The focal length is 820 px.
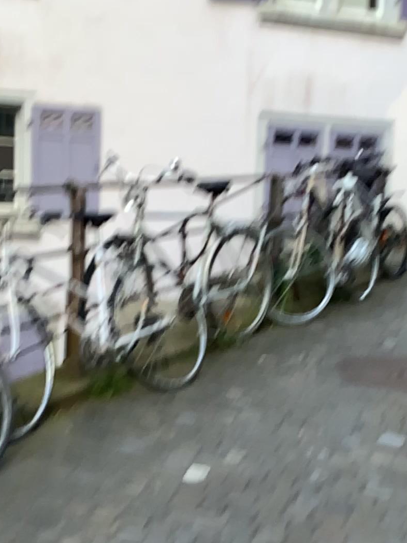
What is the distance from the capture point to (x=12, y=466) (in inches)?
120

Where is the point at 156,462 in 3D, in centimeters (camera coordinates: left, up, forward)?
(18, -73, 313)

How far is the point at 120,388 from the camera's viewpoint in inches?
156

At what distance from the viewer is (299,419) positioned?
11.9 ft

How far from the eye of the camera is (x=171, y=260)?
427 cm

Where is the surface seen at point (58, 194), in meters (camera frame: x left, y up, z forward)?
(0.69, 0.37, 3.97)

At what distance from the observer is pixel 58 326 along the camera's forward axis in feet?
12.3

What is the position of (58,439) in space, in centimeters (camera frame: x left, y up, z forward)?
(58, -67, 332)

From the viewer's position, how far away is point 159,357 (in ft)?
14.4

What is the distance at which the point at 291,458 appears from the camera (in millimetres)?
3200

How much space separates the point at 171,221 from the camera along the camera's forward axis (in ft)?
14.4

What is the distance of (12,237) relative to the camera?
135 inches
